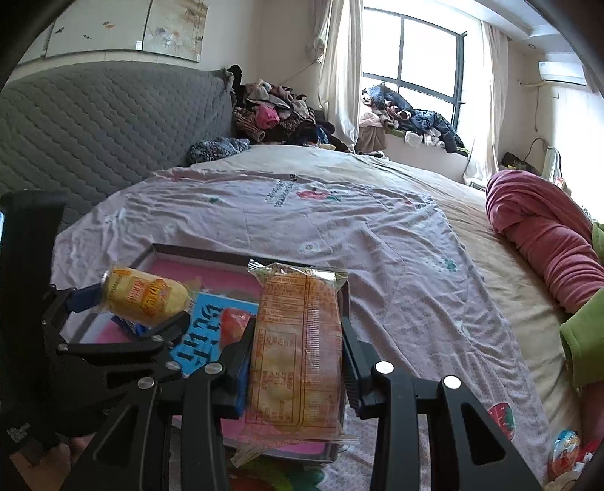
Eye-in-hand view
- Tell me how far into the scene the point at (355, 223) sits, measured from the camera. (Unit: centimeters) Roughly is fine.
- approx. 45 centimeters
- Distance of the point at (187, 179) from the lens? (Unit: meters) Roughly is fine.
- approx. 0.64 meters
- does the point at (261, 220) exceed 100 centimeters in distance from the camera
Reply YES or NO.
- NO
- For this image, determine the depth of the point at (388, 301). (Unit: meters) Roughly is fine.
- approx. 0.29 meters
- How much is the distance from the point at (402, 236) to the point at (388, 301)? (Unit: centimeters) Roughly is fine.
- approx. 19 centimeters
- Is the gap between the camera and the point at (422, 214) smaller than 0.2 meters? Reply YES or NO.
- NO
